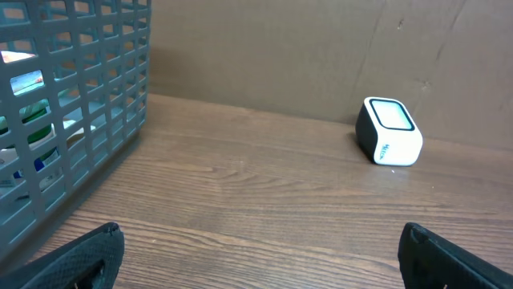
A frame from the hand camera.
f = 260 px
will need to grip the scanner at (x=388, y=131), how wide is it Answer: 4.7 in
